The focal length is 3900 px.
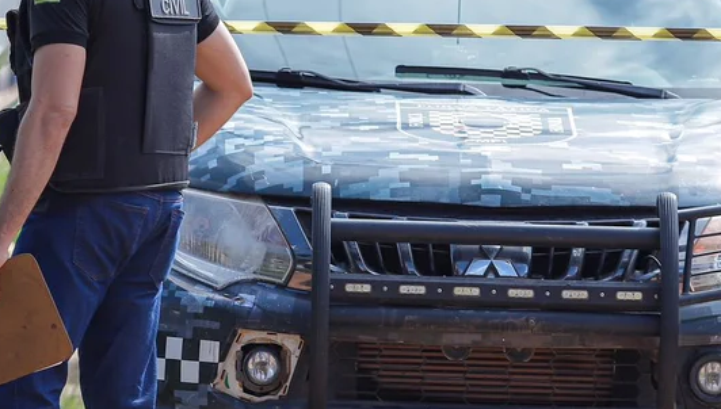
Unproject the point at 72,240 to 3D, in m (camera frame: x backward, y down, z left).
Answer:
(-8.28, 0.08, 0.61)

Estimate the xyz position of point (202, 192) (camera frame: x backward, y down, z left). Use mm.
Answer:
(-9291, -27, 376)

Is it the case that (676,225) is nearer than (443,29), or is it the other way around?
(676,225)

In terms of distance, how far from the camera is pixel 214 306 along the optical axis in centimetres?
897

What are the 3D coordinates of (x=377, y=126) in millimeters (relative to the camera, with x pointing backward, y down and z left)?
(-9752, -195, -42)

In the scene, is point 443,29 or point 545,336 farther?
point 443,29

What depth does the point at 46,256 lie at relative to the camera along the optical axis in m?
8.30

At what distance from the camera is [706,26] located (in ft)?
37.4

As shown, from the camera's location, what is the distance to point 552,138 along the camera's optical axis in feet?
31.8

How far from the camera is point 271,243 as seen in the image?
29.6ft

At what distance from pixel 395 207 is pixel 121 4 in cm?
114

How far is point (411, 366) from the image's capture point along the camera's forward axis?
9.01m

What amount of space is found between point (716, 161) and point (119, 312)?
1703 millimetres

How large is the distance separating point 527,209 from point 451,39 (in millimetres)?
2028

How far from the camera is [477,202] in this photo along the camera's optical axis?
29.8 feet

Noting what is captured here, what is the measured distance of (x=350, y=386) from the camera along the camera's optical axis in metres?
8.95

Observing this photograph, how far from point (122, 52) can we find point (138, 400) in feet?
2.74

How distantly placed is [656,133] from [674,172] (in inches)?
21.3

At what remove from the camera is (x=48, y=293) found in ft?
26.5

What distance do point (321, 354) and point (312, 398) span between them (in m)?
0.12
